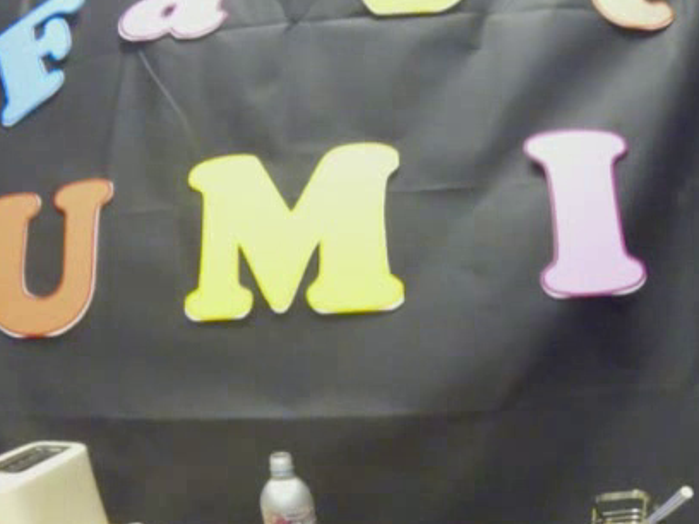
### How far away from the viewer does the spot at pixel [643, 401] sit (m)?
0.736

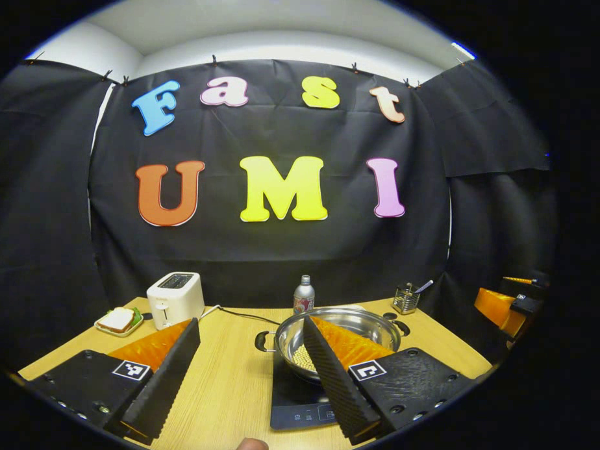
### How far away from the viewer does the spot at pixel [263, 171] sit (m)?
0.844

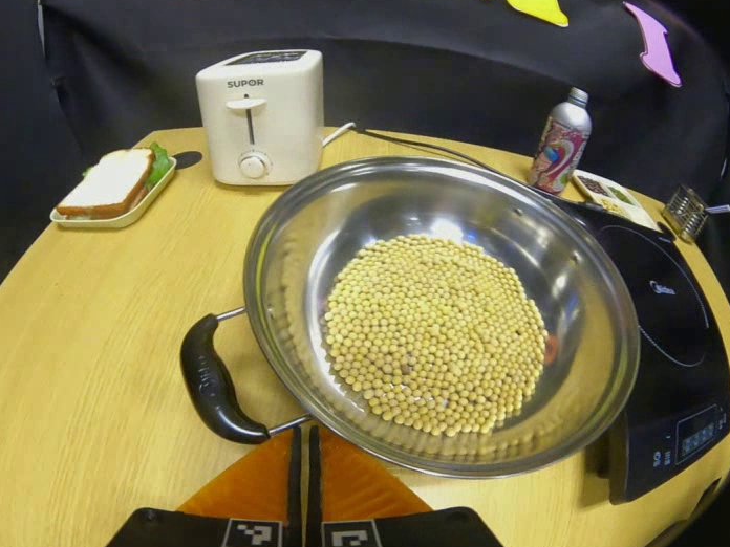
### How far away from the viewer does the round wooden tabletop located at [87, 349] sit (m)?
0.183

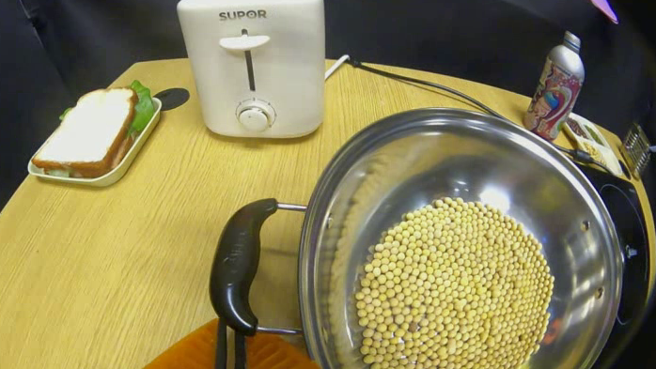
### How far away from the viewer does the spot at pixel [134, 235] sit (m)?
0.193

